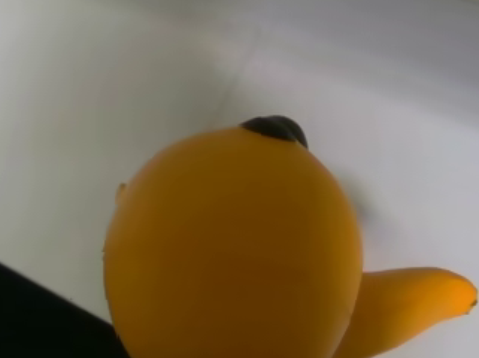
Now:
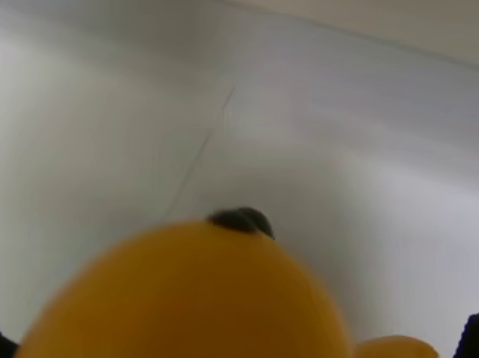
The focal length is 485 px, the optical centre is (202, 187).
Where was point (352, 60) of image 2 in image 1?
[382, 2]
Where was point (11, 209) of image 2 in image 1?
[26, 148]
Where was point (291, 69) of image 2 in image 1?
[318, 10]
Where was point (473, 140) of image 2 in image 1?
out of view
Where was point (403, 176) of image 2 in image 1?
[432, 122]
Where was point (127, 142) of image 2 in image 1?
[146, 82]
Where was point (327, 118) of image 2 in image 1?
[354, 61]
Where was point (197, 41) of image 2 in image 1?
out of view
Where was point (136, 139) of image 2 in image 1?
[155, 79]
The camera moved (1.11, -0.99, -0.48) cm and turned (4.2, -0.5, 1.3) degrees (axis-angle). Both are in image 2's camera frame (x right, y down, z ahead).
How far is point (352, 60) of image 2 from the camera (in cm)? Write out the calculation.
Match in image 1: (382, 2)
Lens distortion: small
With the camera's turn undone = (382, 2) rotated by (-4.2, 0.5, -1.3) degrees = (379, 37)
Parallax in x = 379 − 352 = 27 px
Pixels from centre = 379 − 202 = 177 px
Depth = (focal length × move right − pixels from centre × move ahead) ÷ parallax = (485 × 1.11 − 177 × (-0.48)) ÷ 27 = (538.35 − (-84.96)) ÷ 27 = 623.31 ÷ 27 = 23.1 cm
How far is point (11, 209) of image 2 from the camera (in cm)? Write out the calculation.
Match in image 1: (26, 148)
Lens distortion: small
With the camera's turn undone = (26, 148) rotated by (-4.2, 0.5, -1.3) degrees = (31, 188)
Parallax in y = 188 − 209 = -21 px
Pixels from centre = 188 − 187 = 1 px
Depth = (focal length × move down − pixels from centre × move ahead) ÷ parallax = (485 × (-0.99) − 1 × (-0.48)) ÷ (-21) = (-480.15 − (-0.48)) ÷ (-21) = -479.67 ÷ (-21) = 22.8 cm
